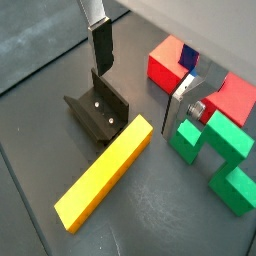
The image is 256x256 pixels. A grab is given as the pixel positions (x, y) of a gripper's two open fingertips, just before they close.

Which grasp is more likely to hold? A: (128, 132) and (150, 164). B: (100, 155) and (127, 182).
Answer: B

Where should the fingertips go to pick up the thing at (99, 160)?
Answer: [[99, 155], [118, 193]]

